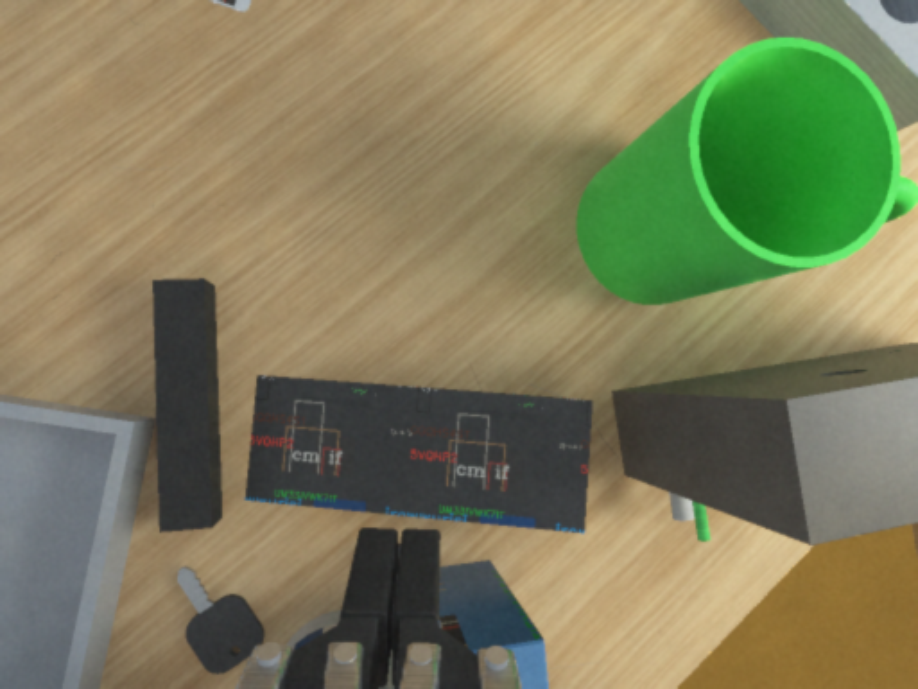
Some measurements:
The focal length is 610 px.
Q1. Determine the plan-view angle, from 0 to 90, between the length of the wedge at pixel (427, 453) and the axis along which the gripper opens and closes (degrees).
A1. About 3°.

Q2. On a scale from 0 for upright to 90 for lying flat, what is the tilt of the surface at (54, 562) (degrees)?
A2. About 90°.

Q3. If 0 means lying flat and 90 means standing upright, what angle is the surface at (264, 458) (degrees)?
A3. About 14°.

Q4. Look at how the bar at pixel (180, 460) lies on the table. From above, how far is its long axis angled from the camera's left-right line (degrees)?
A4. About 87°.

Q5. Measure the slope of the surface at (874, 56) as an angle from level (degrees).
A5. About 90°.

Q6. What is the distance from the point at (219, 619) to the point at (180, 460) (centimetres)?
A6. About 7.0 centimetres.

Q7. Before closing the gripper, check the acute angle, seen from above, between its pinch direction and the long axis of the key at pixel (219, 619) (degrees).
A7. About 56°.

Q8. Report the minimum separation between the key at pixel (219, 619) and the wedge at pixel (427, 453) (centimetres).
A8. About 3.4 centimetres.

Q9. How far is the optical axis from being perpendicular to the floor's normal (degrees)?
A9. About 81°.

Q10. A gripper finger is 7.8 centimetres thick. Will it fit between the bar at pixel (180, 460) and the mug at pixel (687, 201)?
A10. Yes.

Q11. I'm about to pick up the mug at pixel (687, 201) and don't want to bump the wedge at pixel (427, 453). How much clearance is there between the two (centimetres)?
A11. About 5.5 centimetres.

